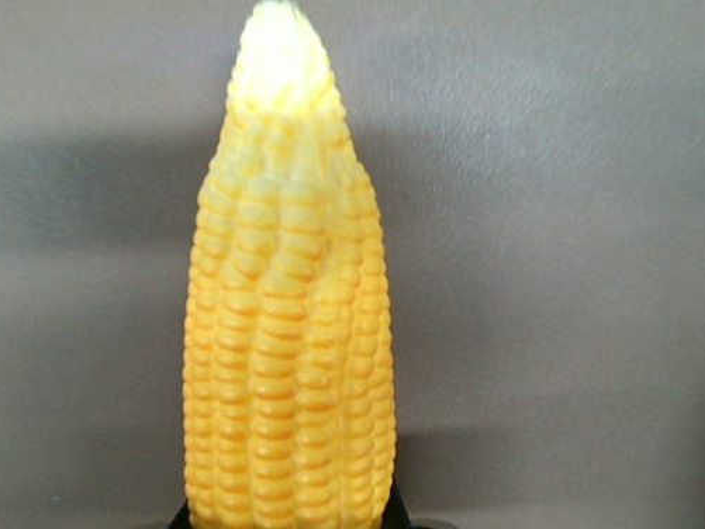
A straight line from the spot at pixel (690, 519) to the corn seen at (287, 377) would be 14 centimeters long.
The camera is separated from the spot at pixel (690, 519) by 16 centimeters.
Seen from the camera, the corn seen at (287, 377) lies at a depth of 11 centimeters.
Seen from the camera, the spot at pixel (391, 211) lies at a depth of 14 centimeters.
For the spot at pixel (325, 346) versus the spot at pixel (602, 460), closer to the camera is the spot at pixel (325, 346).
Straight-line distance, the spot at pixel (574, 252) to the spot at pixel (579, 40): 5 centimeters.
